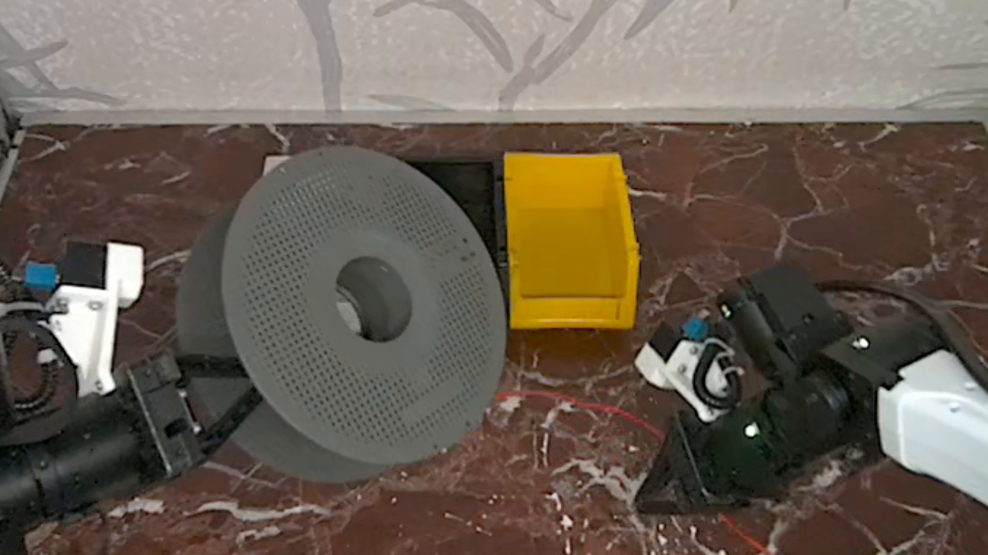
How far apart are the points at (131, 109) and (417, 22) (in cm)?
36.5
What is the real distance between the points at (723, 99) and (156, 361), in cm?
87.5
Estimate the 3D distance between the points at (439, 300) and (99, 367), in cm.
21.0
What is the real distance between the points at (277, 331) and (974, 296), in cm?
78.4
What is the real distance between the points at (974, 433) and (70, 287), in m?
0.50
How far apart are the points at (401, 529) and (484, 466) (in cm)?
9.3
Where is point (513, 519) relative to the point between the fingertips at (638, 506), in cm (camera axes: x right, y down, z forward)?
-9.3, 3.8, 9.8
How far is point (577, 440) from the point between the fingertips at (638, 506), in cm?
14.9
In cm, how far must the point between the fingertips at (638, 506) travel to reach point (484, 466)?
17.4
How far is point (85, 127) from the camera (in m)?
1.23
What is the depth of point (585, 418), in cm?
99.6
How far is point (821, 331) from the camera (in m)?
0.71
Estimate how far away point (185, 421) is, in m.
0.61
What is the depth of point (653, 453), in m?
0.97
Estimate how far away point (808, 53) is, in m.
1.23
